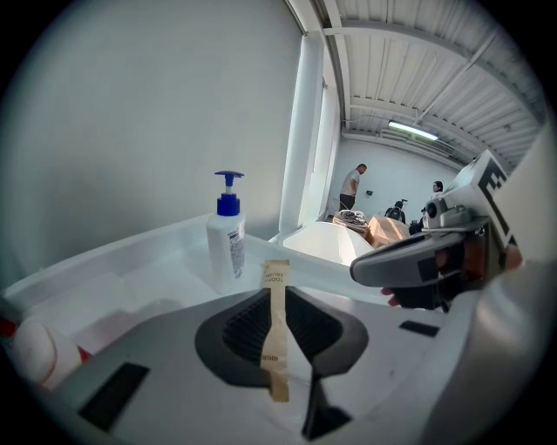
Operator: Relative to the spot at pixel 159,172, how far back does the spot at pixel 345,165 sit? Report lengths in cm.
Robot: 288.1 cm
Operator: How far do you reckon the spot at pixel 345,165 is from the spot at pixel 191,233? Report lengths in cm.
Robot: 382.6 cm
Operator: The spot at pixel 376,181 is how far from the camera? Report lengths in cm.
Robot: 295.1 cm
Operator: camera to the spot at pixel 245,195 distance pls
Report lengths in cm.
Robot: 63.4 cm
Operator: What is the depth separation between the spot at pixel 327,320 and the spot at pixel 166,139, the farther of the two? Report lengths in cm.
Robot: 19.2 cm
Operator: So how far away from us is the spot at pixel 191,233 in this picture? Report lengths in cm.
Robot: 27.4 cm
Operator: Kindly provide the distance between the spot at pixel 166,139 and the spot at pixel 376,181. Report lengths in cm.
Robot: 406.9 cm
